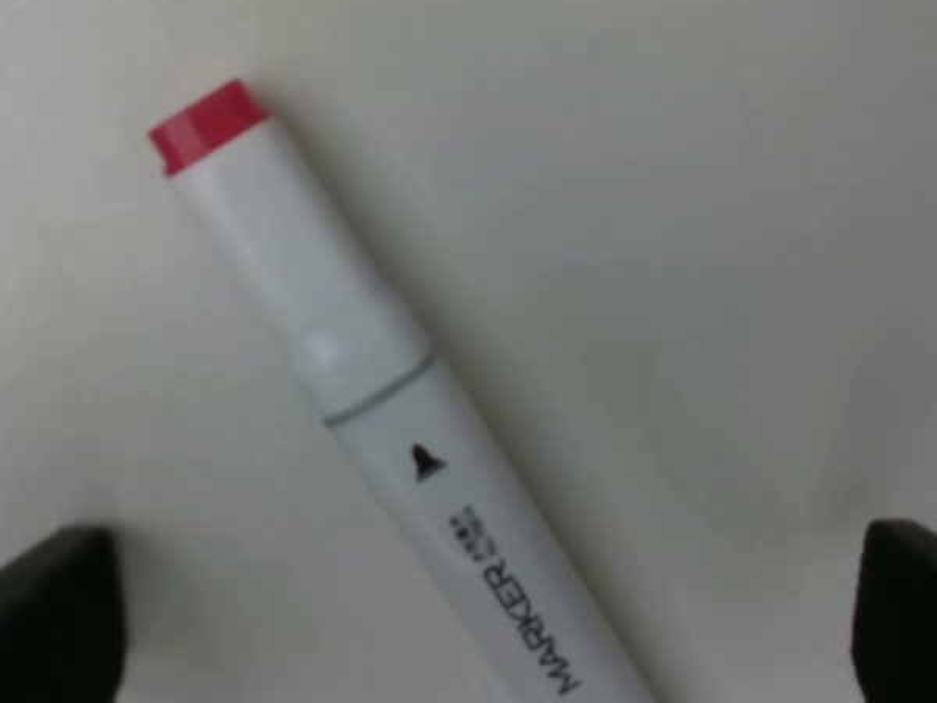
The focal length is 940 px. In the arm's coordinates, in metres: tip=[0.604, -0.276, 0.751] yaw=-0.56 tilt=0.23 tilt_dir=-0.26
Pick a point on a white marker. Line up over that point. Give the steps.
White marker: at (386, 406)
Going straight down, the gripper lands at: (499, 577)
Offset right in the image ≈ -0.014 m
Offset up in the image ≈ 0.026 m
Image right, in the arm's axes = (cos(yaw), sin(yaw)) = (cos(-0.56), sin(-0.56)) = (0.847, -0.531)
Image up, in the arm's axes = (-sin(yaw), cos(yaw)) = (0.531, 0.847)
Move = offset right × image right + offset up × image up = -0.014 × (0.847, -0.531) + 0.026 × (0.531, 0.847) = (0.002, 0.029) m
Goal = tip + move = (0.604, -0.276) + (0.002, 0.029) = (0.606, -0.247) m
Distance to move = √(0.002² + 0.029²) = 0.029 m
Lined up before the move (within 0.02 m)? 0.029 ≥ 0.02, so no
